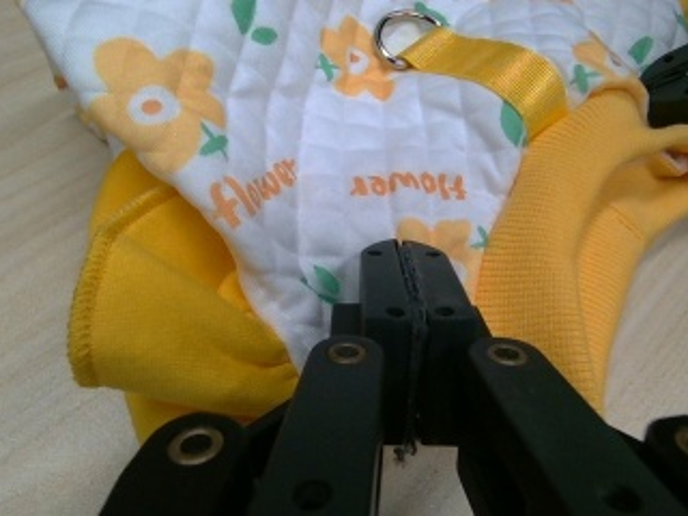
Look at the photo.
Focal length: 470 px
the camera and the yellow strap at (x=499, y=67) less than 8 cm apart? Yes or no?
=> no
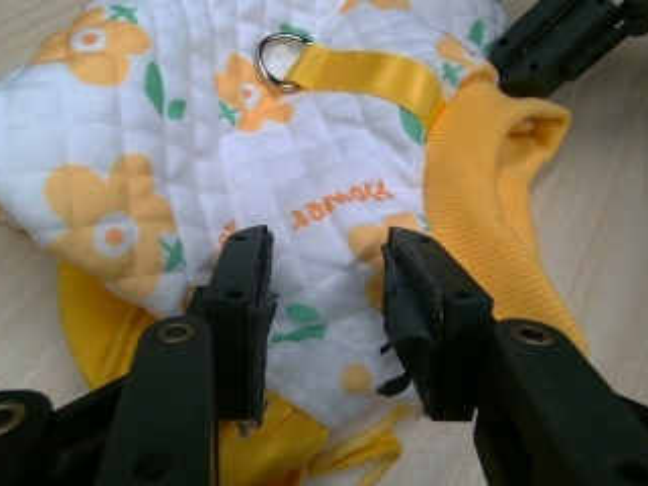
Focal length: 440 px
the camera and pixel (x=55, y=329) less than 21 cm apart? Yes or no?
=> yes
